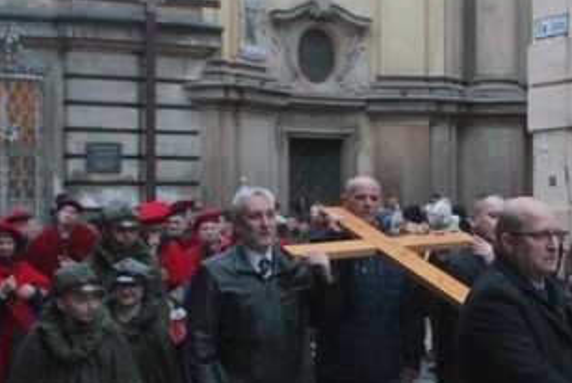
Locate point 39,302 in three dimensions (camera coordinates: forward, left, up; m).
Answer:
(8.82, 1.75, -0.80)

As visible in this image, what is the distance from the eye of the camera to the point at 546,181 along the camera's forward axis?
1288 cm

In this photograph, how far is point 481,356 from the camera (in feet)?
13.6

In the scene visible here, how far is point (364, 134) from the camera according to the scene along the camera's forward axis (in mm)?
26022

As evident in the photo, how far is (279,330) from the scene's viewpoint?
18.8ft

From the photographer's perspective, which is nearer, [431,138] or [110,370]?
[110,370]

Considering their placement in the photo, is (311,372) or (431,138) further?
(431,138)

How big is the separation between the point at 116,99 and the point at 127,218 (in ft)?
56.6

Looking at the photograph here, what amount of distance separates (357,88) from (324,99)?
0.90 m

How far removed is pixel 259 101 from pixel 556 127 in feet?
40.6

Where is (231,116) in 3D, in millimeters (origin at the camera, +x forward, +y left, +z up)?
(24172, 1062, 1475)

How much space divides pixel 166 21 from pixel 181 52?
66 cm

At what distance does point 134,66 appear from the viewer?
23.7 metres

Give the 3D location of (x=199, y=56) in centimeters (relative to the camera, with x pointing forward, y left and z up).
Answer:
(2410, 166, 262)

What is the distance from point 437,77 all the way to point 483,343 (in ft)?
73.3

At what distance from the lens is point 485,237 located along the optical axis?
6.71m

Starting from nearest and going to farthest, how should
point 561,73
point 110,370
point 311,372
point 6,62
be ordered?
point 110,370
point 311,372
point 561,73
point 6,62

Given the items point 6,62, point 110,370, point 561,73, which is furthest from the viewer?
point 6,62

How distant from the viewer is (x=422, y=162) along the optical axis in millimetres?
25654

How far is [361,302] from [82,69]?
1766 centimetres

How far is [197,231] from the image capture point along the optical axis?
410 inches

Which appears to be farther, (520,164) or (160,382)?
(520,164)

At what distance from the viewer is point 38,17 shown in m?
23.0
